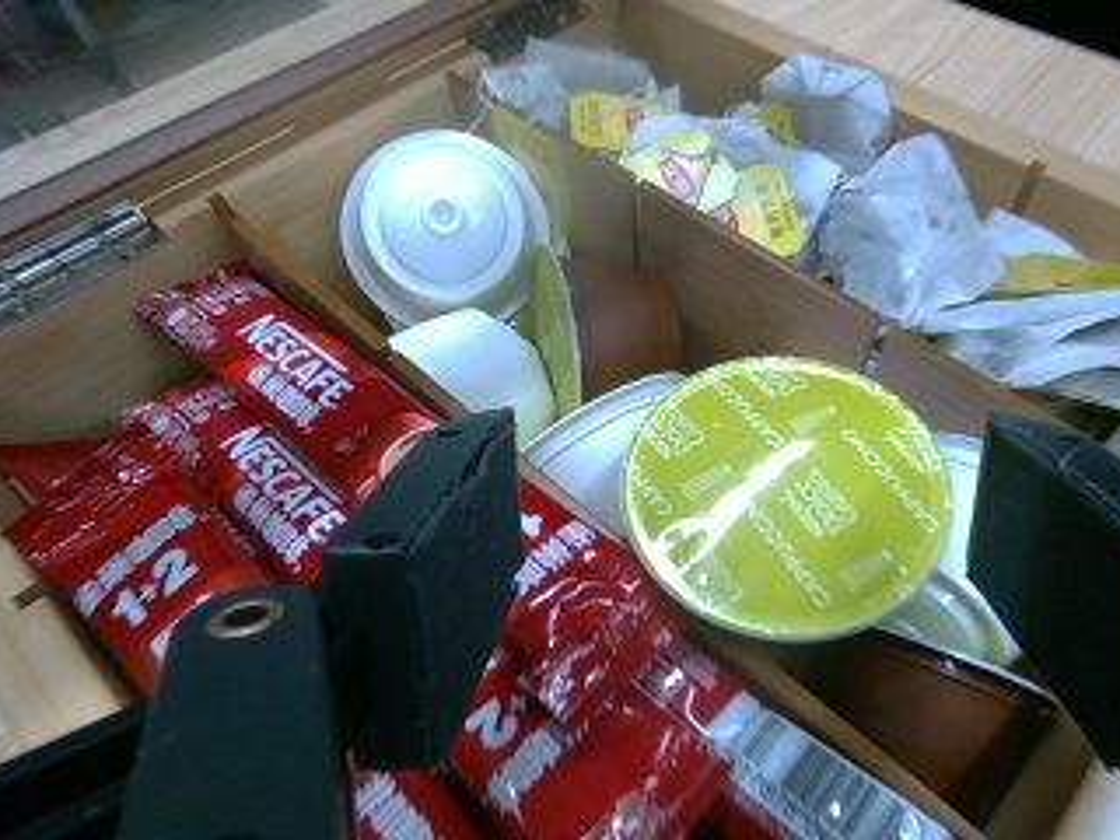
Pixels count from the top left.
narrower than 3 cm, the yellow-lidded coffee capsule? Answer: Nope.
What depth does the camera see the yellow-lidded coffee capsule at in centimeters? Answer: 12.0
